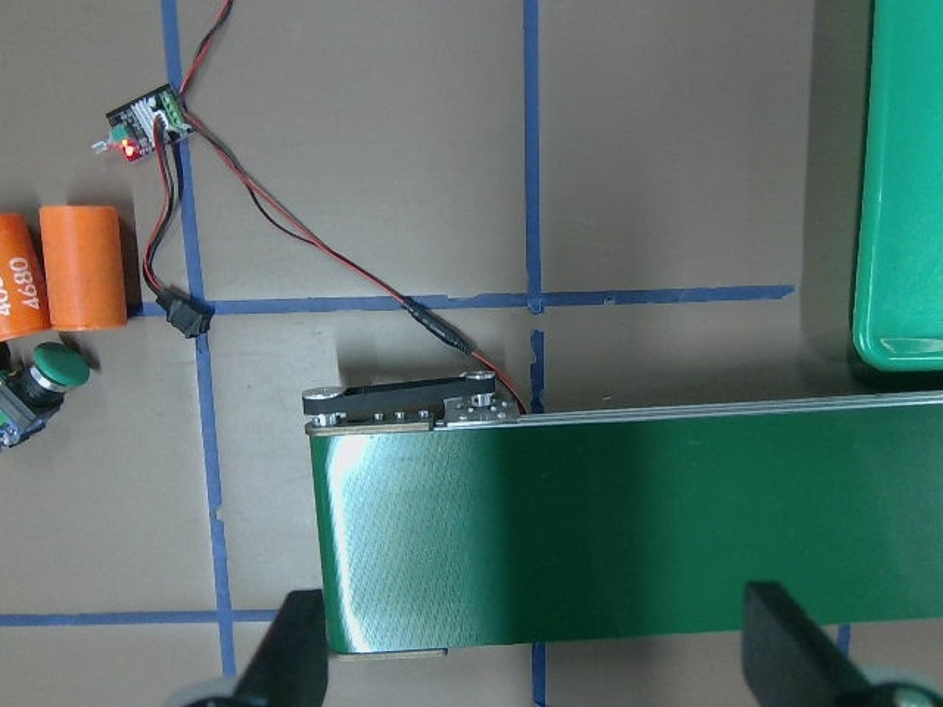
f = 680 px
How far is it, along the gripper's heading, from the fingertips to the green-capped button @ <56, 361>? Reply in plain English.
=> Along where the gripper points, the separation between its tips and the green-capped button @ <56, 361> is 30.9 cm.
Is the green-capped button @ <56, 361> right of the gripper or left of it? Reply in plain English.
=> The lateral correction needed for the green-capped button @ <56, 361> is to the left.
